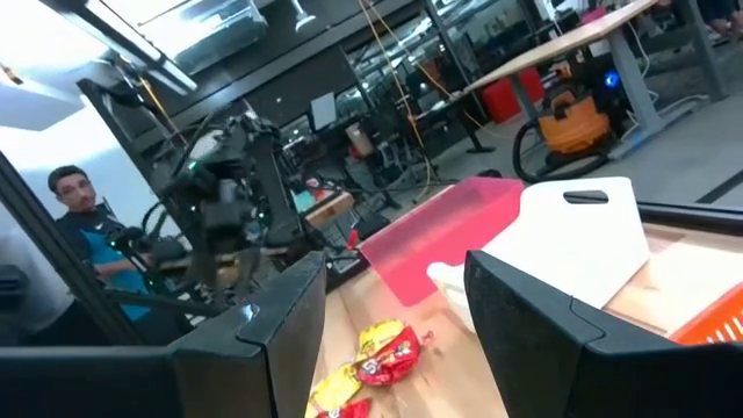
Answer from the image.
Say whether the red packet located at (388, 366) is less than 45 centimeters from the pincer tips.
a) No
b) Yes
b
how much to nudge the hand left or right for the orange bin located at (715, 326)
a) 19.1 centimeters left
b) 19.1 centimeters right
b
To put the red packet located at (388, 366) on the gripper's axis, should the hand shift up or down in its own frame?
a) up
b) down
b
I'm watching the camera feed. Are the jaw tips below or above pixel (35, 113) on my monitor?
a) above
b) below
b
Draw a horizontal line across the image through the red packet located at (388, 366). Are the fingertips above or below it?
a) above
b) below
a
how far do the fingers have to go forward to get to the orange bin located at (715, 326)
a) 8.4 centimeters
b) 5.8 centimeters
a
